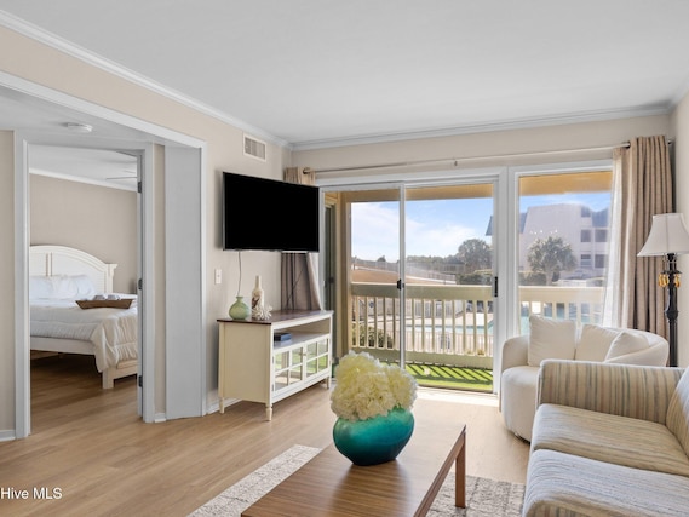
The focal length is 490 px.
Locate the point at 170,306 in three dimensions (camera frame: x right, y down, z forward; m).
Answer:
(-1.36, 0.38, 3.84)

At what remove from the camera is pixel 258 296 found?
4172 millimetres

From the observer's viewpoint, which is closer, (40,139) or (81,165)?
(40,139)

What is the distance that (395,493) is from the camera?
5.69ft

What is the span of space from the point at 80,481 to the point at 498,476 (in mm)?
2344

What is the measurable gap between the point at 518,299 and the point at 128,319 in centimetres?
391

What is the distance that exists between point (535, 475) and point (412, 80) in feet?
8.49

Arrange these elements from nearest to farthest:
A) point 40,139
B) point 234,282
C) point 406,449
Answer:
point 406,449 < point 40,139 < point 234,282

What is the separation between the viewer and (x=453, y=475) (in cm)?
280

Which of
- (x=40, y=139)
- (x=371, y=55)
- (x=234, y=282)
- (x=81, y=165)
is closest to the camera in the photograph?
(x=371, y=55)

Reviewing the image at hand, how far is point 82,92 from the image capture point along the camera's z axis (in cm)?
291

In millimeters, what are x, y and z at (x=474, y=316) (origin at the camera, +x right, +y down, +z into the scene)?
(1256, 564, 4815)

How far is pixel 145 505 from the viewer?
8.07 feet

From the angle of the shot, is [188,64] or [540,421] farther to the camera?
[188,64]

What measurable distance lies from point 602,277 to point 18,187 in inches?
180

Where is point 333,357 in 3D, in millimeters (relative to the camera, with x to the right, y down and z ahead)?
(-119, 1080, 5386)

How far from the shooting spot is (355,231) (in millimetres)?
5130

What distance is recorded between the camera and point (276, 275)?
201 inches

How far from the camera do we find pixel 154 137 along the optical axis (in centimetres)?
355

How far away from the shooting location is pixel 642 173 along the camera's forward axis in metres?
3.88

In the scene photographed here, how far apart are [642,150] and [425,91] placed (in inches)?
70.1

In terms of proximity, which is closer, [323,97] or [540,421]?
[540,421]

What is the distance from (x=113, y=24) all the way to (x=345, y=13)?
48.0 inches
